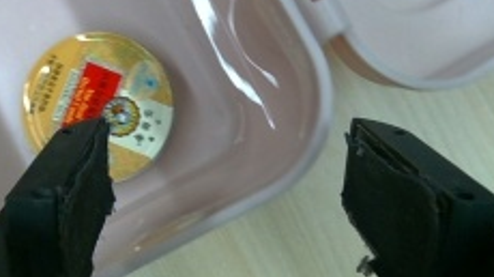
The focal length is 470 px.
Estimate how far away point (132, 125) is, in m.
0.211
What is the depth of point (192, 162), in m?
0.234
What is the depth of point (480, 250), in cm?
6.9
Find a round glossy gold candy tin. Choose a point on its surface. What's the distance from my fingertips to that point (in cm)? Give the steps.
Where the fingertips would meet: pixel (222, 149), depth ≈ 11.2 cm
Round glossy gold candy tin: pixel (97, 76), depth ≈ 21.3 cm
Forward = object depth - fingertip depth = 21.3 - 11.2 = 10.1 cm
Right of the fingertips ≈ -4.9 cm
Down from the fingertips ≈ -2.7 cm
Distance = √(forward² + right² + down²) = √(10.1² + (-4.9)² + (-2.7)²) = 11.5 cm
